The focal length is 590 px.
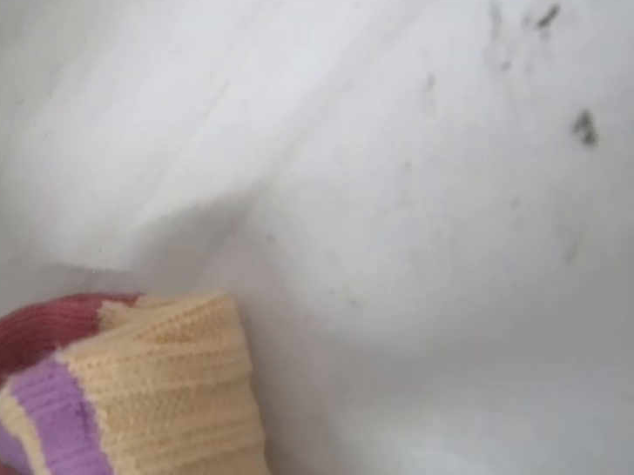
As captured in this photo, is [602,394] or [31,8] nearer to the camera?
[602,394]

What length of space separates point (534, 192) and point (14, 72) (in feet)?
0.39

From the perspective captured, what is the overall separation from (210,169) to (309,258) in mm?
24

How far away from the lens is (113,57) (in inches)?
4.43

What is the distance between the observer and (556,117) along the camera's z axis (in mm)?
75

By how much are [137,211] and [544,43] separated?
0.241ft

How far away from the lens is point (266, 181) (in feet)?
0.31

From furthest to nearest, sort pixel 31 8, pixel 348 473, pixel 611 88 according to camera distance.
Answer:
pixel 31 8 > pixel 348 473 > pixel 611 88

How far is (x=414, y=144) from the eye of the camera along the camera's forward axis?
0.08m

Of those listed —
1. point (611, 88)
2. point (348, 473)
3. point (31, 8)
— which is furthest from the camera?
point (31, 8)

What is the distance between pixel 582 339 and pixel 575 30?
0.108 feet

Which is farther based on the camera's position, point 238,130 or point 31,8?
point 31,8

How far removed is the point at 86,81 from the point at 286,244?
59 millimetres

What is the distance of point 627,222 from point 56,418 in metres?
0.08

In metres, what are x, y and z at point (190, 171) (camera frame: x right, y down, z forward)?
(-0.024, -0.011, 0.104)

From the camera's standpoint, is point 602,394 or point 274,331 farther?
point 274,331

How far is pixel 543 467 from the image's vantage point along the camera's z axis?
7.8 cm

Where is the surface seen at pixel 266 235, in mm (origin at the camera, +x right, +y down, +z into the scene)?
(-9, 0, 96)

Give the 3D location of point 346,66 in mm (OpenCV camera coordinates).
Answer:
(3, -23, 87)

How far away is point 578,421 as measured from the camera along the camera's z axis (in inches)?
2.98

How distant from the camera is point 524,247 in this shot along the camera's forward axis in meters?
0.08

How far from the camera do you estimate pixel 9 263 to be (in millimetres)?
142

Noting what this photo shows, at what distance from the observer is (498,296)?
0.260 feet
